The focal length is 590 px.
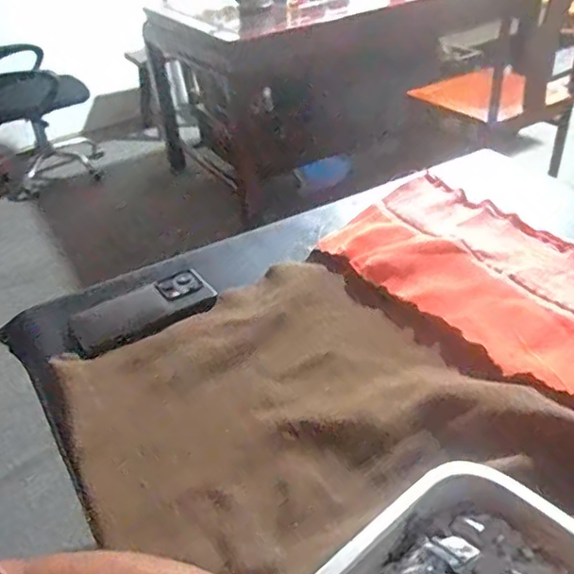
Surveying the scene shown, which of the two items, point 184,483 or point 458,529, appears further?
point 184,483

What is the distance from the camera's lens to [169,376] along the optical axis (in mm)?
591

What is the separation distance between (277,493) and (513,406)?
210 mm

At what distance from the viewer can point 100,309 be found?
68.1 centimetres

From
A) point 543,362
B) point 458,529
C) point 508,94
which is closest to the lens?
point 458,529

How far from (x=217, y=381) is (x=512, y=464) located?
27.8 cm

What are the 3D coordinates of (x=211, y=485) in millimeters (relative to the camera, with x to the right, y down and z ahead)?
(-63, 167, 493)

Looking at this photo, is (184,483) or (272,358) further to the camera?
(272,358)

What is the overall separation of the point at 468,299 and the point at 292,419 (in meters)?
0.246

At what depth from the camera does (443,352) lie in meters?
0.579

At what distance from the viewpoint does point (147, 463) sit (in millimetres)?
514

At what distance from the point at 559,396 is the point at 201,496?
12.22 inches

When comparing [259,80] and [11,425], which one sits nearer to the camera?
[11,425]

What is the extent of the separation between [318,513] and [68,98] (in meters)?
2.474

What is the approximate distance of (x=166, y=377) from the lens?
0.591 metres

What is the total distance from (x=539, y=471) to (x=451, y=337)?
15.5 centimetres

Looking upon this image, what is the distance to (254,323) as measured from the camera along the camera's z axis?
0.639 meters

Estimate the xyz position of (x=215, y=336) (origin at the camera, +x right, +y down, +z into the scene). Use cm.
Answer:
(-7.6, 5.3, 62.6)

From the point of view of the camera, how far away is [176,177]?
2467 mm

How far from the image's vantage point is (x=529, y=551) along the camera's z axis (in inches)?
16.34

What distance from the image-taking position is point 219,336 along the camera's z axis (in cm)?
62.6

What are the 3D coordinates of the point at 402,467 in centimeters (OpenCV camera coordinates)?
(9.6, 15.0, 48.6)

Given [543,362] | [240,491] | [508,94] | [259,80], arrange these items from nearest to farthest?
[240,491], [543,362], [508,94], [259,80]
